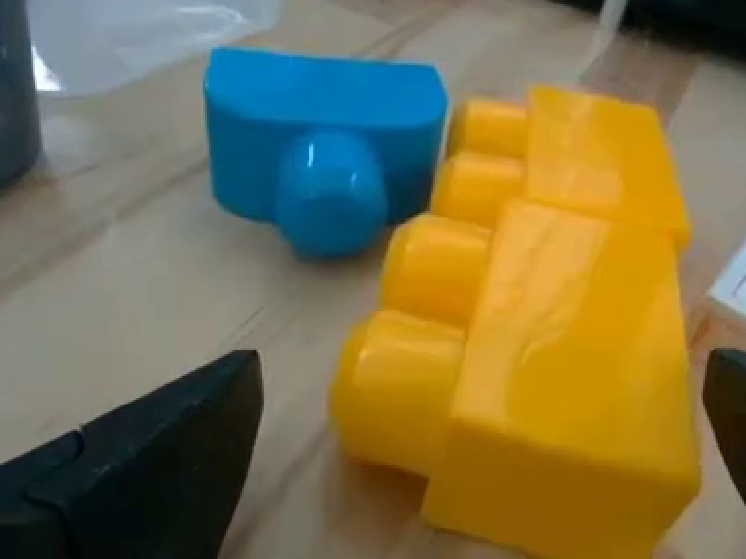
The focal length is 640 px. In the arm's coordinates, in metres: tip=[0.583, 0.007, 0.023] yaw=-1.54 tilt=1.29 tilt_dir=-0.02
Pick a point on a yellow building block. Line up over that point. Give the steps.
Yellow building block: pixel (512, 392)
Spot straight below the gripper: (494, 380)
Offset right in the picture ~ 0.000 m
Offset up in the picture ~ -0.009 m
Picture right, in the arm's axes = (cos(yaw), sin(yaw)) = (cos(-1.54), sin(-1.54)) = (0.031, -1.000)
Picture up, in the arm's axes = (-sin(yaw), cos(yaw)) = (1.000, 0.031)
Move = offset right * picture right + offset up * picture up = 0.000 * (0.031, -1.000) + (-0.009) * (1.000, 0.031) = (-0.009, 0.000) m
New position = tip + move = (0.583, 0.007) + (-0.009, 0.000) = (0.574, 0.007) m
Length of the move = sqrt((-0.009)**2 + 0.000**2) = 0.009 m
Lined up to begin with (within 0.02 m)? 0.009 < 0.02, so yes
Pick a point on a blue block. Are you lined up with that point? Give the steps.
Blue block: pixel (323, 123)
Spot straight below the gripper: (494, 380)
Offset right in the picture ~ -0.040 m
Offset up in the picture ~ 0.067 m
Picture right, in the arm's axes = (cos(yaw), sin(yaw)) = (cos(-1.54), sin(-1.54)) = (0.031, -1.000)
Picture up, in the arm's axes = (-sin(yaw), cos(yaw)) = (1.000, 0.031)
Move = offset right * picture right + offset up * picture up = -0.040 * (0.031, -1.000) + 0.067 * (1.000, 0.031) = (0.066, 0.042) m
New position = tip + move = (0.583, 0.007) + (0.066, 0.042) = (0.649, 0.049) m
Length of the move = sqrt(0.066**2 + 0.042**2) = 0.078 m
Lined up (within 0.02 m)? 0.078 >= 0.02, so no
